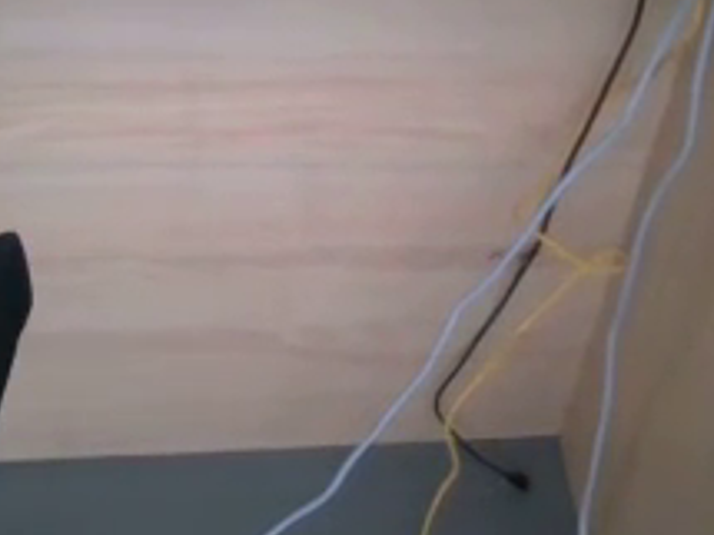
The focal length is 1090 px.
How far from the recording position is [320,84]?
92.1 cm

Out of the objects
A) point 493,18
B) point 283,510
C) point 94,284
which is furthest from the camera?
point 283,510

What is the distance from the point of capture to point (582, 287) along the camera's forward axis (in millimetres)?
1122

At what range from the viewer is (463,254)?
1078 millimetres

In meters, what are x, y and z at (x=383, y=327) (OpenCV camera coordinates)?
(0.028, 0.064, 1.147)

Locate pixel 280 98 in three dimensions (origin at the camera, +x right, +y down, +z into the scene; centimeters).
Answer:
(-6.4, -14.2, 92.8)

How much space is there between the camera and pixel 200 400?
1.21m

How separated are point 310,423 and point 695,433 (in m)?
0.49

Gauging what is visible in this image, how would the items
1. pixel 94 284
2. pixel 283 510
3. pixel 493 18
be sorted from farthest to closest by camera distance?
pixel 283 510 → pixel 94 284 → pixel 493 18

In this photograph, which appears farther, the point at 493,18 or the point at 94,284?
the point at 94,284

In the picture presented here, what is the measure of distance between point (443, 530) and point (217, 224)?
444 mm

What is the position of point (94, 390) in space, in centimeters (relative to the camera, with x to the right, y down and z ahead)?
(-28.4, 13.4, 118.3)

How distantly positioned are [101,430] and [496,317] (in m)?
0.46

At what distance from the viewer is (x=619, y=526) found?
1092 mm

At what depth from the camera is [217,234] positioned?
3.387 ft

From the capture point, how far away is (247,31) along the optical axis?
34.67 inches

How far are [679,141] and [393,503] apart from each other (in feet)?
1.75

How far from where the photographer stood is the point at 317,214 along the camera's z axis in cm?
102.5

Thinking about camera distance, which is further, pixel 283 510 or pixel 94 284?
pixel 283 510

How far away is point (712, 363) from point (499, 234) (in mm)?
260

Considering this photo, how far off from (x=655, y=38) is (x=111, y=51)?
0.44 meters

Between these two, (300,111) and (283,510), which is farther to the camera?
(283,510)

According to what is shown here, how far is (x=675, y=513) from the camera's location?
3.154ft
